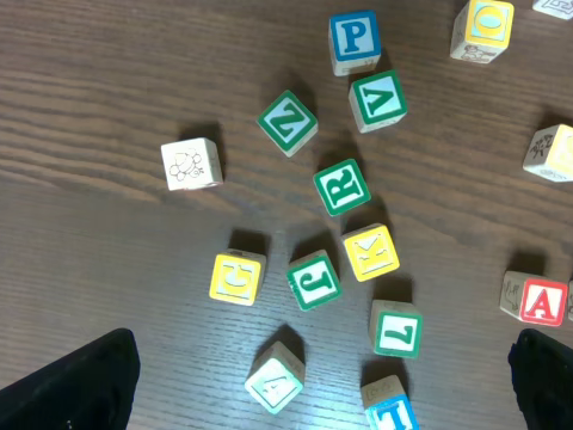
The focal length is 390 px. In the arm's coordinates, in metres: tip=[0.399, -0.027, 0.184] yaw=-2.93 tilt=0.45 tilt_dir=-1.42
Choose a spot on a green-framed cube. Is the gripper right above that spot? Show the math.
Green-framed cube: pixel (288, 123)
Where the gripper would land: (312, 265)
Gap right in the picture ~ -0.017 m
Gap up in the picture ~ 0.093 m
Picture right, in the arm's axes = (cos(yaw), sin(yaw)) = (cos(-2.93), sin(-2.93)) = (-0.978, -0.210)
Picture up, in the arm's axes = (-sin(yaw), cos(yaw)) = (0.210, -0.978)
Move = gap right * picture right + gap up * picture up = -0.017 * (-0.978, -0.210) + 0.093 * (0.210, -0.978) = (0.036, -0.087) m
Goal = tip + move = (0.399, -0.027) + (0.036, -0.087) = (0.435, -0.114) m
Distance to move = sqrt(0.036**2 + (-0.087)**2) = 0.094 m
Lined up (within 0.02 m)? 0.094 >= 0.02, so no
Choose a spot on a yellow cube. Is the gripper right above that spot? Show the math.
Yellow cube: pixel (368, 243)
Where the gripper would land: (312, 265)
Gap right in the picture ~ 0.036 m
Gap up in the picture ~ 0.016 m
Picture right, in the arm's axes = (cos(yaw), sin(yaw)) = (cos(-2.93), sin(-2.93)) = (-0.978, -0.210)
Picture up, in the arm's axes = (-sin(yaw), cos(yaw)) = (0.210, -0.978)
Move = gap right * picture right + gap up * picture up = 0.036 * (-0.978, -0.210) + 0.016 * (0.210, -0.978) = (-0.032, -0.023) m
Goal = tip + move = (0.399, -0.027) + (-0.032, -0.023) = (0.367, -0.050) m
Distance to move = sqrt((-0.032)**2 + (-0.023)**2) = 0.039 m
Lined up (within 0.02 m)? 0.039 >= 0.02, so no
